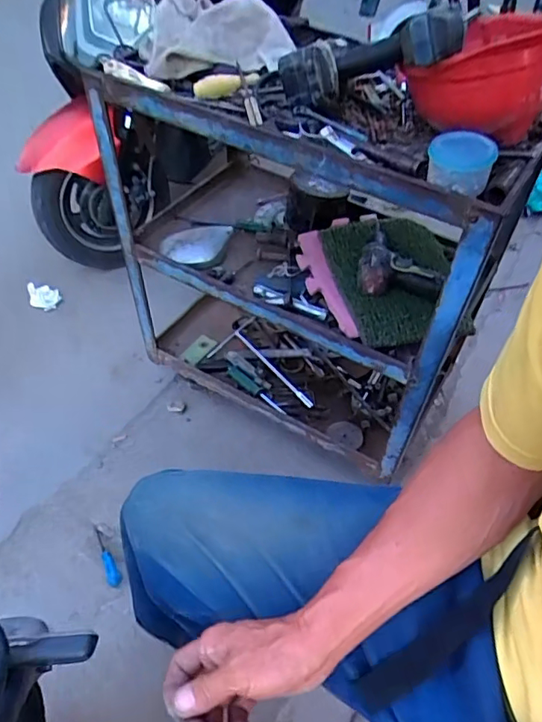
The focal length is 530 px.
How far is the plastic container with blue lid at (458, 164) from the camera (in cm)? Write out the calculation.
Edge pixels: (427, 154), (498, 154)
Physical span ≈ 8.9 cm
Span in the image = 498 − 427 = 71 px
Distance = focal length × physical span / span in the image = 530 × 8.9 / 71 = 66.4 cm
